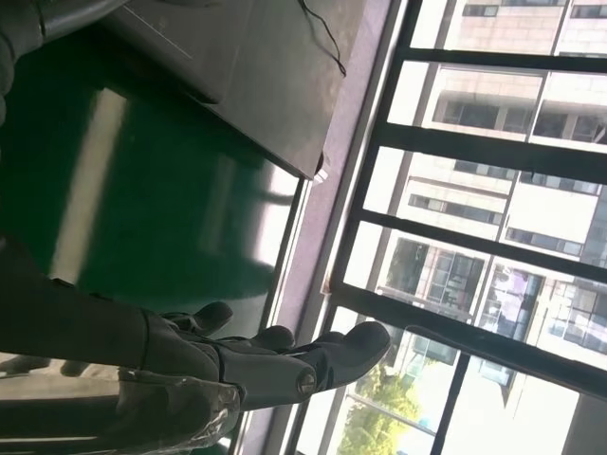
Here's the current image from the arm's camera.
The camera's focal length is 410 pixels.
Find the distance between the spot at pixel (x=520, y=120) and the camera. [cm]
approximately 238.0 cm
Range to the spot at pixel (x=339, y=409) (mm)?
approximately 2545 mm
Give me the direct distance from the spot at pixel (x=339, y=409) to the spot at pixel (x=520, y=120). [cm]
approximately 201.1 cm
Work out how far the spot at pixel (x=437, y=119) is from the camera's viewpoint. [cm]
approximately 256.0 cm
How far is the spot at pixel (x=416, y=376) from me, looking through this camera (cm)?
approximately 239.8 cm
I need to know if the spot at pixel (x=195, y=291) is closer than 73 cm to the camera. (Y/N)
Y
